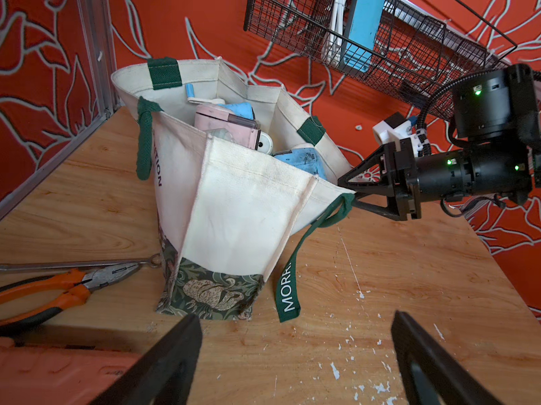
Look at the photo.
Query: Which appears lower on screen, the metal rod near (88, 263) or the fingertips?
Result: the fingertips
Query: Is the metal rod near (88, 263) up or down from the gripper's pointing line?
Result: down
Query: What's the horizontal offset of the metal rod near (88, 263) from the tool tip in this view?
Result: 0.269 m to the left
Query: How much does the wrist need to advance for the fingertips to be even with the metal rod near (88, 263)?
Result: 0.166 m
